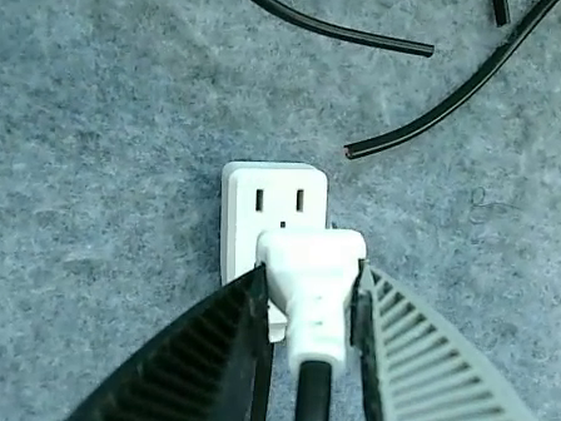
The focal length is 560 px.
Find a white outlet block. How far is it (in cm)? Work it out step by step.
Location: (274, 199)
Edge pixels: (222, 222), (324, 222)
Apparent size = 324 − 222 = 102 px
Real size ≈ 3.0 cm
Depth = focal length × real size ÷ apparent size = 560 × 3.0 ÷ 102 = 16.5 cm
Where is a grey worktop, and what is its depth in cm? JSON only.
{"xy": [61, 155], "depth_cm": 16.4}
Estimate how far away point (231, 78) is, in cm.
17.7
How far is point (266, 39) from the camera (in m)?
0.180
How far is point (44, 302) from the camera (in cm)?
16.5
